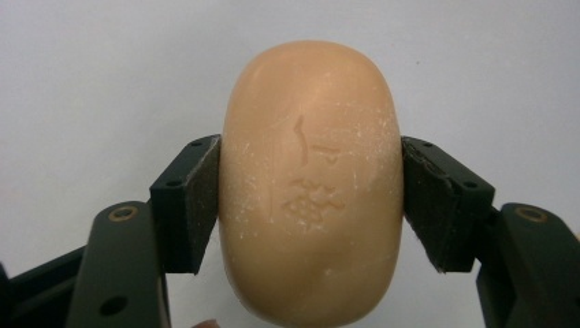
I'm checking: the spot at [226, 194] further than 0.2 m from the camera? No.
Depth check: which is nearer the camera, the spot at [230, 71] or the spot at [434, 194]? The spot at [434, 194].
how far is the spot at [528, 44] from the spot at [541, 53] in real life Roughly 0.010 m.
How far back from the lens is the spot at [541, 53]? Roughly 0.191 m.
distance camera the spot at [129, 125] Roughly 0.174 m.
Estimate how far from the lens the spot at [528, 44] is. Roughly 0.192 m.
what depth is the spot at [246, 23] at Roughly 0.191 m.
